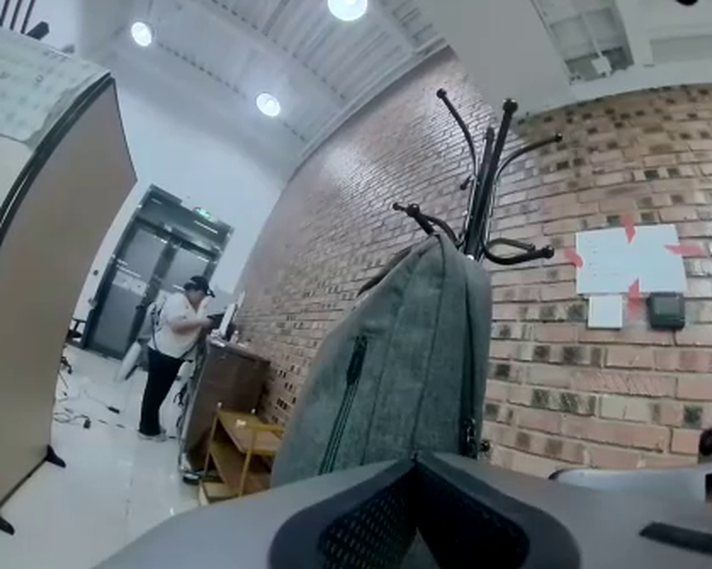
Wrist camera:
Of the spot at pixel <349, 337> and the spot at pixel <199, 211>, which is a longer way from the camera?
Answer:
spot at pixel <199, 211>
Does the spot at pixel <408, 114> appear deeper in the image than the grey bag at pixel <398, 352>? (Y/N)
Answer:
Y.
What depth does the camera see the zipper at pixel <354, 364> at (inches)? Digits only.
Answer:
7.7
